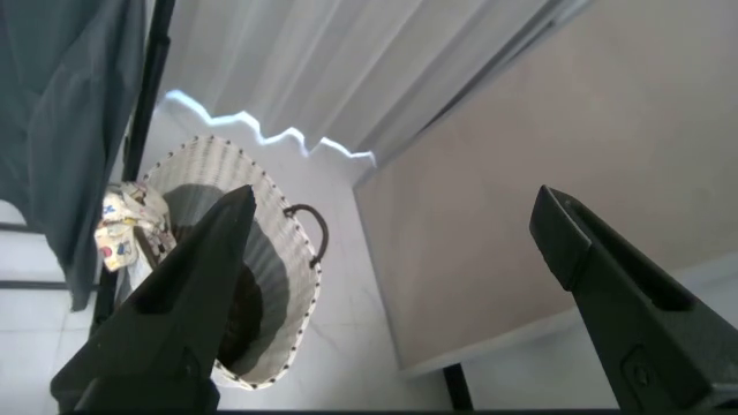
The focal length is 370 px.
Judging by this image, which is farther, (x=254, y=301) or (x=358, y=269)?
(x=358, y=269)

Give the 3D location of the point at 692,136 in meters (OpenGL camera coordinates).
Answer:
(0.755, 0.164, -0.847)

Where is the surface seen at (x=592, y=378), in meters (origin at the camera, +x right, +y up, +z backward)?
(0.646, -0.489, -1.048)

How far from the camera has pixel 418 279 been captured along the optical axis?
135.6 cm

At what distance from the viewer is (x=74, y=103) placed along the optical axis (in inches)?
17.08

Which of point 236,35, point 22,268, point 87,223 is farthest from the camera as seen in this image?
point 236,35

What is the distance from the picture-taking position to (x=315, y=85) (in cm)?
135.3

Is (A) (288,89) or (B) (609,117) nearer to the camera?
(B) (609,117)

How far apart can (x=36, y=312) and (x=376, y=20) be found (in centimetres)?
119.5

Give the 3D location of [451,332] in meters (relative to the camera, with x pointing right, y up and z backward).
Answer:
(0.281, -0.412, -1.222)

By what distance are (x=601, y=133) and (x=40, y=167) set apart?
1.195 metres

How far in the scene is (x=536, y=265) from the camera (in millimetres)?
1056

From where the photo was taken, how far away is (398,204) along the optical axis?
58.58 inches

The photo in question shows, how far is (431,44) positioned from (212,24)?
716 millimetres

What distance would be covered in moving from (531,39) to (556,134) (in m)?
0.498

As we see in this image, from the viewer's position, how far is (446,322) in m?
1.239

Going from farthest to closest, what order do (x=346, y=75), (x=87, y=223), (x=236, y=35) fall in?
(x=346, y=75) > (x=236, y=35) > (x=87, y=223)

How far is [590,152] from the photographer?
100.4 centimetres

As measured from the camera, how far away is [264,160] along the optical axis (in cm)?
146.4

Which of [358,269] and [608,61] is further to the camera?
[358,269]

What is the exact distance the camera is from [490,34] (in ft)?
4.262

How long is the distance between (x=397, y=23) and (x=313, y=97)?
1.343ft

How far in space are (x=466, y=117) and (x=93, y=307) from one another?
1.243 m
